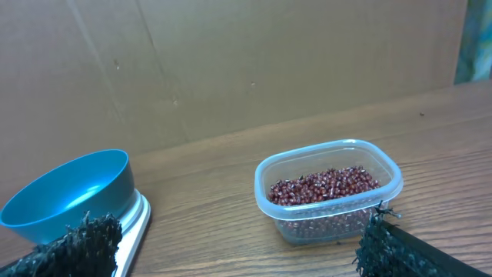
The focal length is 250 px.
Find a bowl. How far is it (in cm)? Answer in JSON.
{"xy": [330, 219], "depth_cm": 26.1}
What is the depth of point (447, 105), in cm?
51.0
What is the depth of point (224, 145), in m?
0.585
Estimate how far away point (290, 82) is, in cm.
58.5
